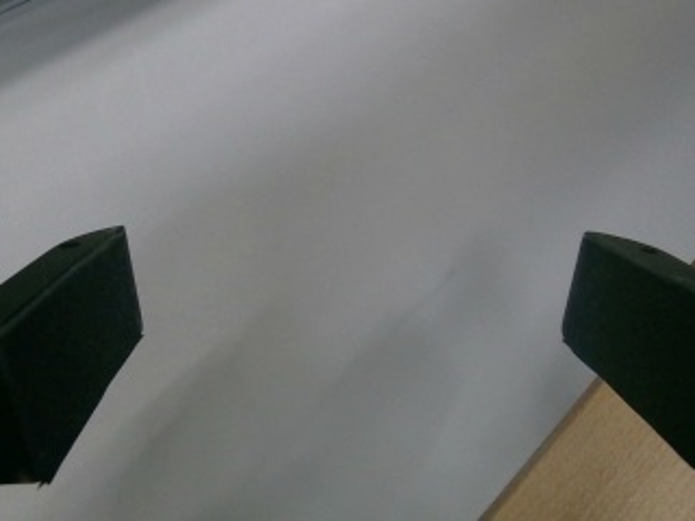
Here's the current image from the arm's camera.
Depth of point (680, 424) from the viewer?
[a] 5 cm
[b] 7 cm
[b] 7 cm
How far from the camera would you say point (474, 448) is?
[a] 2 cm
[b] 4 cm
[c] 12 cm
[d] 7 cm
[c] 12 cm
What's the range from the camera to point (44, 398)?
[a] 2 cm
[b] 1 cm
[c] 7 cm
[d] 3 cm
[c] 7 cm
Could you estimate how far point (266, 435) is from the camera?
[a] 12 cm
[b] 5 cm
[a] 12 cm
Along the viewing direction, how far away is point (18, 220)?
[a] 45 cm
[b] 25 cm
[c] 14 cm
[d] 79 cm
[c] 14 cm
